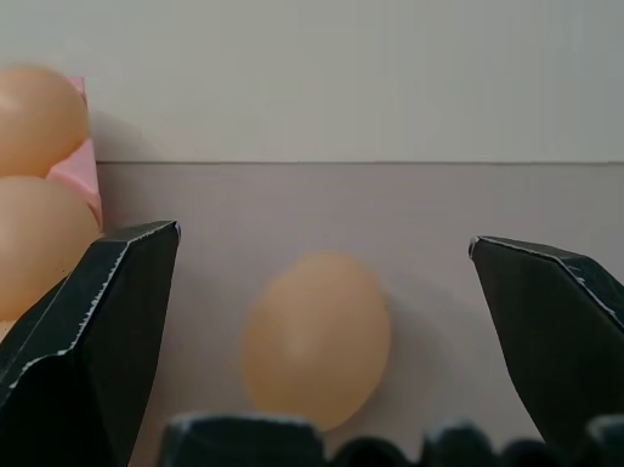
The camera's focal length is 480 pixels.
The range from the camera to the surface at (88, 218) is 12.5 centimeters.
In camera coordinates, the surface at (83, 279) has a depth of 6.5 centimeters.
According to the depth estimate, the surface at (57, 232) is 11.6 centimeters from the camera.
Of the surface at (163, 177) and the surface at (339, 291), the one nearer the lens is the surface at (339, 291).
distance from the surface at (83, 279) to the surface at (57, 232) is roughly 6.1 centimeters
